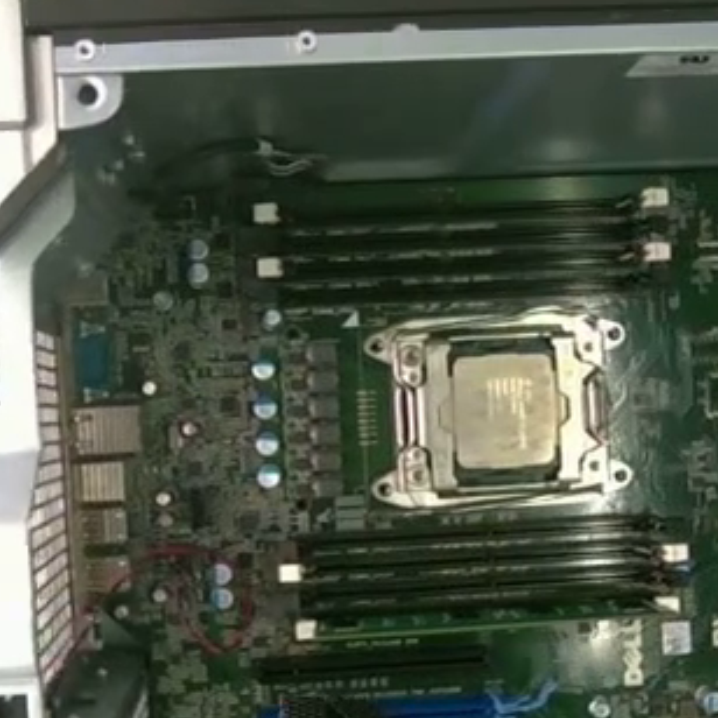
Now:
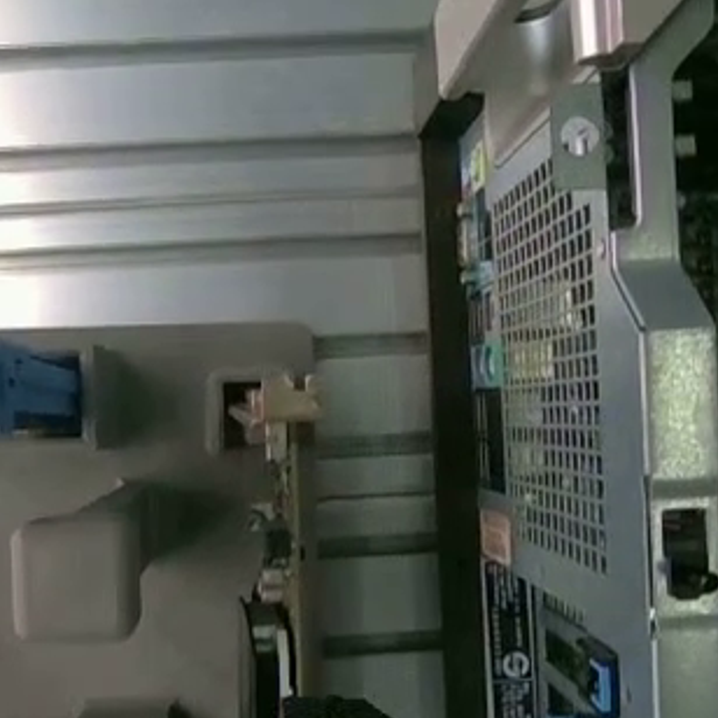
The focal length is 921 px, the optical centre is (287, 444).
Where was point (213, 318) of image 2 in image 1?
out of view
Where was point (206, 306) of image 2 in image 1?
out of view
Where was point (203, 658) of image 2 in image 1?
out of view
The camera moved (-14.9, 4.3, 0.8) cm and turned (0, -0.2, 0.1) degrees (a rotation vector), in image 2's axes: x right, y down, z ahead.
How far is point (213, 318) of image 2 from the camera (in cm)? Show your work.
Same point in image 1: out of view, so can't triangulate
Depth by eye: about 36.3 cm
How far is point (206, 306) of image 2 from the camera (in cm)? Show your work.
Same point in image 1: out of view, so can't triangulate
Depth by eye: about 36.3 cm
